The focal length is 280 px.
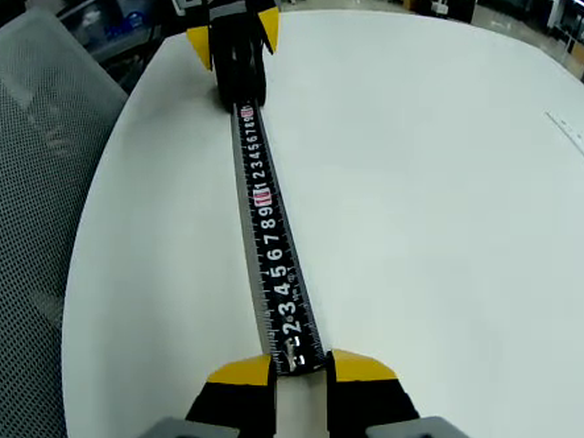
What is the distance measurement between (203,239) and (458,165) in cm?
20.2

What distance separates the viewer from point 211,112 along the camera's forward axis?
0.830 feet

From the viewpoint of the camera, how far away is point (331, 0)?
133.26 inches

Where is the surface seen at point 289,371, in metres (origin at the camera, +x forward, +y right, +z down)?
(0.110, -0.002, 0.067)

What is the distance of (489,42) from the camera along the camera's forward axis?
45.0cm

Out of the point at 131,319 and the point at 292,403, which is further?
the point at 131,319

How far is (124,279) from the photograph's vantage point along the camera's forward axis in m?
0.156

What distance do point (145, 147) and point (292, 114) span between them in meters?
0.141

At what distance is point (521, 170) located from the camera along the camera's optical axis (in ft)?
0.639

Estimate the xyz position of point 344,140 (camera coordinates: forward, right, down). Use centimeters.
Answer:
(21.7, 4.2, -6.4)

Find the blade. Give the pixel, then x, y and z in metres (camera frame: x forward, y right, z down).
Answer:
(272, 240), at (0.153, -0.011, 0.012)

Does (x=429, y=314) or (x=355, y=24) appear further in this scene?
(x=355, y=24)

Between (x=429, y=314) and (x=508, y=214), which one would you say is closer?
(x=429, y=314)

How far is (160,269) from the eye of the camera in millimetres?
159

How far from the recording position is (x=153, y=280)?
0.507 ft

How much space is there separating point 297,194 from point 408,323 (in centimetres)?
10.7

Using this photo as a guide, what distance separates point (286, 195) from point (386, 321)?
10.2cm

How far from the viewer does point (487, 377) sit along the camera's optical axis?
108 mm
